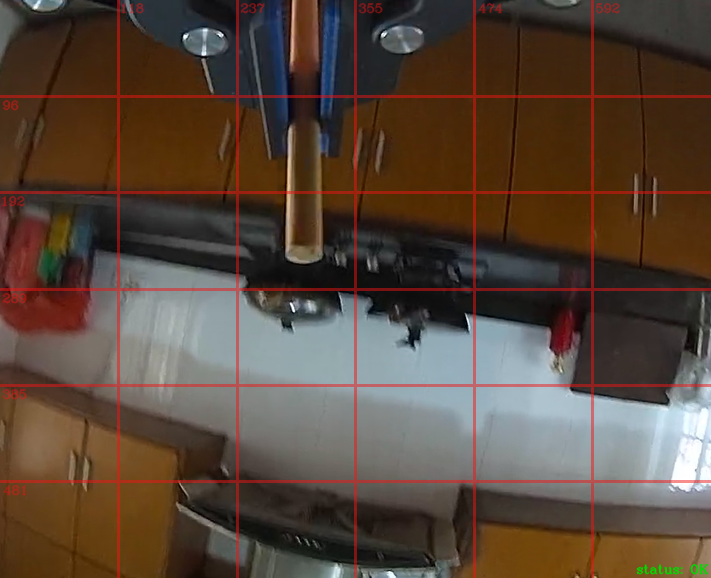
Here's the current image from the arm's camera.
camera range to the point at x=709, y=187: 4 ft
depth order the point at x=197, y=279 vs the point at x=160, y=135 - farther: the point at x=197, y=279
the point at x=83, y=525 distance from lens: 5 ft
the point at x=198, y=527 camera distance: 6 ft
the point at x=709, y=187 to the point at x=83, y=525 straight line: 8 ft
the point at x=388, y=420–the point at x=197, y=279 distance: 3 ft
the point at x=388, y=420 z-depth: 6 ft
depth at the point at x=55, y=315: 6 ft
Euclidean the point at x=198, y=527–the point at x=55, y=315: 3 ft
